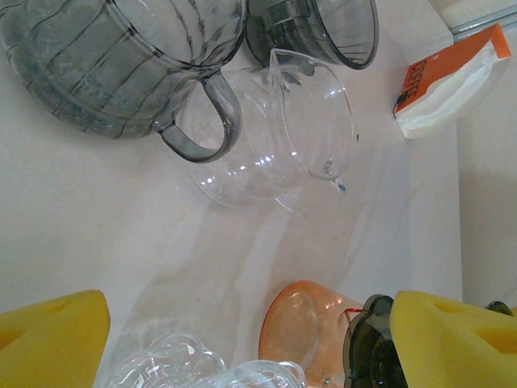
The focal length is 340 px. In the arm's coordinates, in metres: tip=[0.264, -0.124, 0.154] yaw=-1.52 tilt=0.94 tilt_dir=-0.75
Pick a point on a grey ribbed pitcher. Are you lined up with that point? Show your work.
Grey ribbed pitcher: pixel (112, 53)
Going straight down, the gripper lands at: (81, 270)
Error right in the image ≈ -0.019 m (as if seen from straight overhead; perspective puts the point's pixel right of the landing spot)
Error up in the image ≈ 0.096 m
Image right, in the arm's axes = (cos(yaw), sin(yaw)) = (cos(-1.52), sin(-1.52)) = (0.051, -0.999)
Image up, in the arm's axes = (-sin(yaw), cos(yaw)) = (0.999, 0.051)
Move = error right × image right + error up × image up = -0.019 × (0.051, -0.999) + 0.096 × (0.999, 0.051) = (0.095, 0.024) m
New position = tip + move = (0.264, -0.124) + (0.095, 0.024) = (0.359, -0.100) m
Length of the move = √(0.095² + 0.024²) = 0.098 m
Lined up (within 0.02 m)? 0.098 ≥ 0.02, so no
